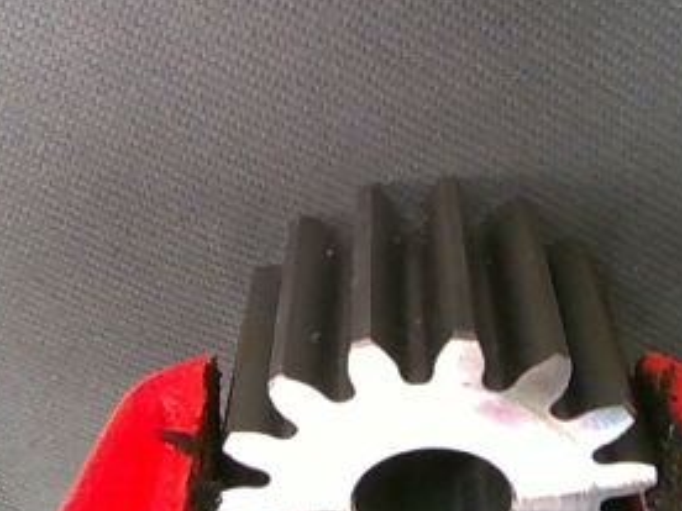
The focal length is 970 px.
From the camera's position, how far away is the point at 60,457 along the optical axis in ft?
0.421

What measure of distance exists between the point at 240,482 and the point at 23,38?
0.047 metres

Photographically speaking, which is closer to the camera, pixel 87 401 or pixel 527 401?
pixel 527 401

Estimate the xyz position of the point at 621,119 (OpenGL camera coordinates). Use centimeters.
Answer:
(2.8, 1.4, -9.6)

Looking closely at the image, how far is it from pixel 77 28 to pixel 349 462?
48 millimetres

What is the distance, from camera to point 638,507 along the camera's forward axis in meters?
0.093

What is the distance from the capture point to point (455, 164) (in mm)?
100

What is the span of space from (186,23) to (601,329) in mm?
49

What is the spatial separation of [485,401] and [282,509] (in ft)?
0.072

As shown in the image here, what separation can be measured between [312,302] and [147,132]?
0.082ft

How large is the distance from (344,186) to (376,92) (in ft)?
0.038

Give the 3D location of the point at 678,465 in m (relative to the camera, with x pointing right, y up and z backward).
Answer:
(0.029, -0.018, -0.084)

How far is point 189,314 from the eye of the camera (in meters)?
0.113

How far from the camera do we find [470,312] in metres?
0.083

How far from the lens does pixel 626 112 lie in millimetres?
96

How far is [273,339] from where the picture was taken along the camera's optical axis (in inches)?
3.75

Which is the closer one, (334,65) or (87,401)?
(334,65)

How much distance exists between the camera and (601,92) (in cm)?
9.5

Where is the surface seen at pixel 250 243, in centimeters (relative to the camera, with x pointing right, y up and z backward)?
(-1.0, 0.2, -10.6)

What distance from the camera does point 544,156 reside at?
0.325 ft

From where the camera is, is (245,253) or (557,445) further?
(245,253)
